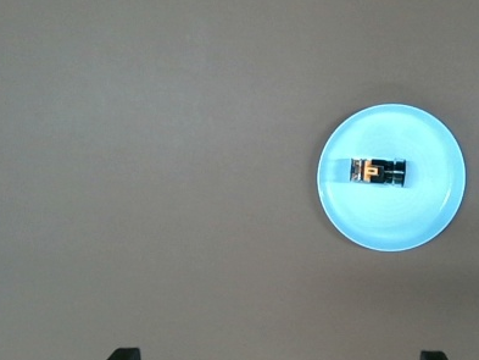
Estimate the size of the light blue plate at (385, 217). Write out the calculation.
Physical size ≈ 18.5 cm
Edges: (317, 177), (464, 177)
Apparent size = 464 - 317 = 147 px
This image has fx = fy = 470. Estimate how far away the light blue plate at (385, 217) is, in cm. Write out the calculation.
Distance = focal length · physical size / apparent size = 470 · 18.5 / 147 = 59.1 cm
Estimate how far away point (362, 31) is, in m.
0.596
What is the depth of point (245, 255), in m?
0.625
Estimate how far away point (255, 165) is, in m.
0.615
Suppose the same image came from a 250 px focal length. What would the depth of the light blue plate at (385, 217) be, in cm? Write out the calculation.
Distance = focal length · physical size / apparent size = 250 · 18.5 / 147 = 31.5 cm
